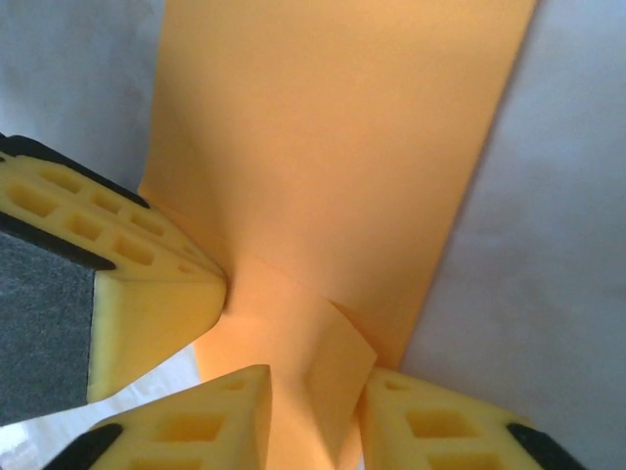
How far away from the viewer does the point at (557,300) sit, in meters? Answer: about 0.07 meters
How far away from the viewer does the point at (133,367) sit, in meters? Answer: about 0.09 meters
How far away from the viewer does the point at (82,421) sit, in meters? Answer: about 0.17 meters
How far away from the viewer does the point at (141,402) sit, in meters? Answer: about 0.15 meters
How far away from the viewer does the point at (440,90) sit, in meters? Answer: about 0.08 meters
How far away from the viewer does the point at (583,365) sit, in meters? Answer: about 0.07 meters
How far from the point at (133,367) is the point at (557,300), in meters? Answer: about 0.09 meters
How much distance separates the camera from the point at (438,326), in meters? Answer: about 0.08 meters
